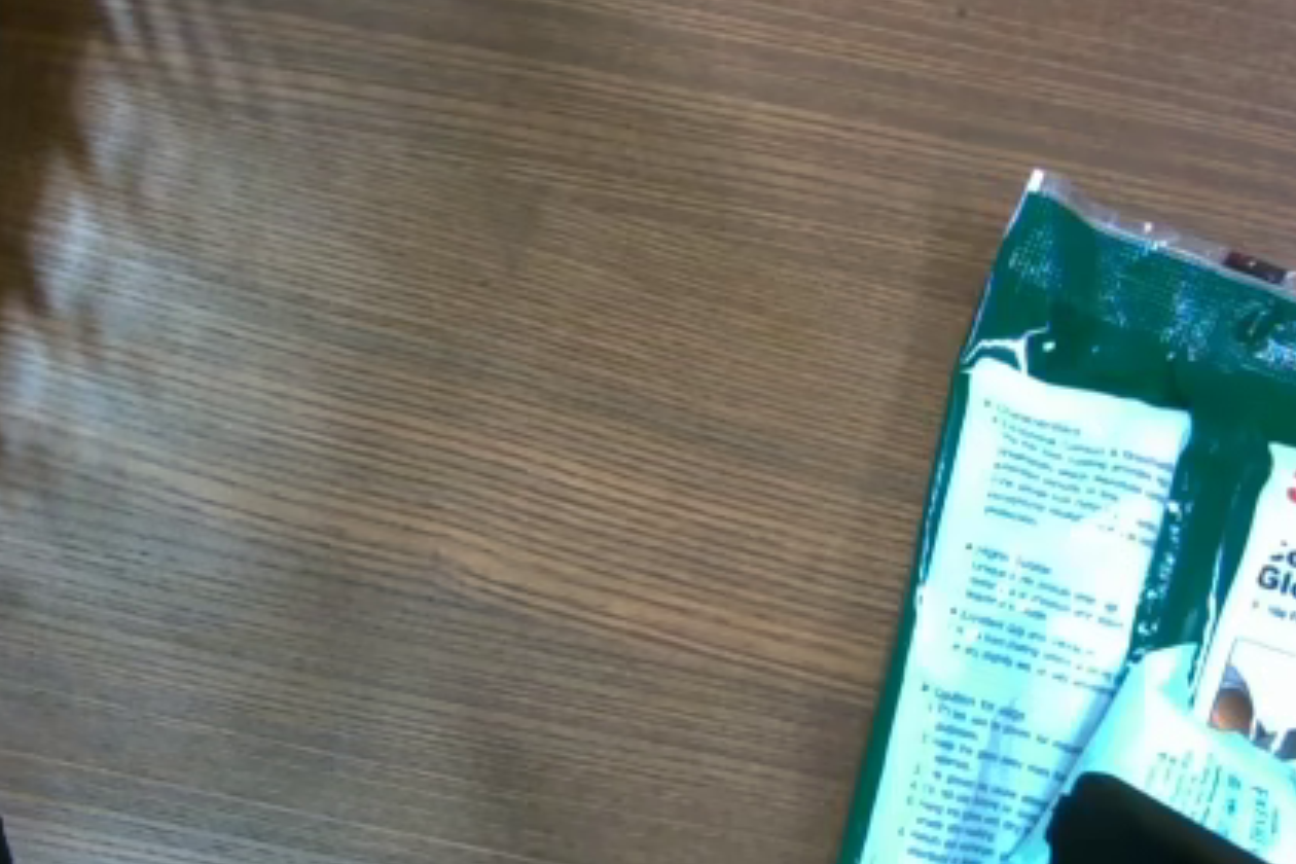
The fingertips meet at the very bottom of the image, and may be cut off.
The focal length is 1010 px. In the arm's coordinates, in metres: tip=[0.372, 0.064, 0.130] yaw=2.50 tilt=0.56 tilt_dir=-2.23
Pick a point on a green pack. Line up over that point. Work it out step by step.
Green pack: pixel (1223, 439)
Going straight down, the gripper lands at: (507, 690)
Gap right in the image ≈ 0.166 m
Gap up in the image ≈ 0.060 m
Image right, in the arm's axes = (cos(yaw), sin(yaw)) = (cos(2.50), sin(2.50)) = (-0.801, 0.598)
Image up, in the arm's axes = (-sin(yaw), cos(yaw)) = (-0.598, -0.801)
Move = gap right × image right + gap up × image up = 0.166 × (-0.801, 0.598) + 0.060 × (-0.598, -0.801) = (-0.169, 0.051) m
New position = tip + move = (0.372, 0.064) + (-0.169, 0.051) = (0.203, 0.115) m
Length of the move = √((-0.169)² + 0.051²) = 0.177 m
Already lined up (within 0.02 m)? 0.177 ≥ 0.02, so no
